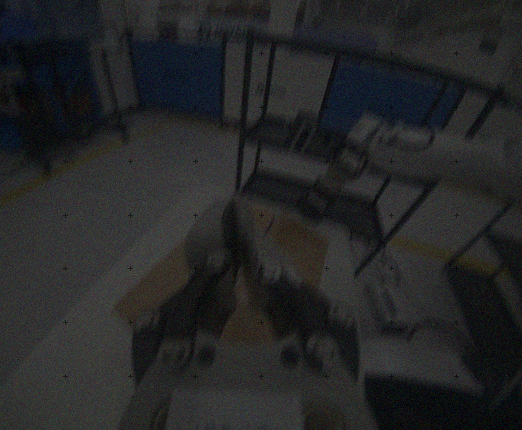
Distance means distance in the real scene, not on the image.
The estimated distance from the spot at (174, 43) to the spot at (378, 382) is 3.86 m.
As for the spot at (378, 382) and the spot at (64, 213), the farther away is the spot at (64, 213).
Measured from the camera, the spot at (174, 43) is 2.57 m away.
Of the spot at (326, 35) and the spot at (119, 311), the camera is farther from the spot at (326, 35).
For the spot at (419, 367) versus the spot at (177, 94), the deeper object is the spot at (177, 94).
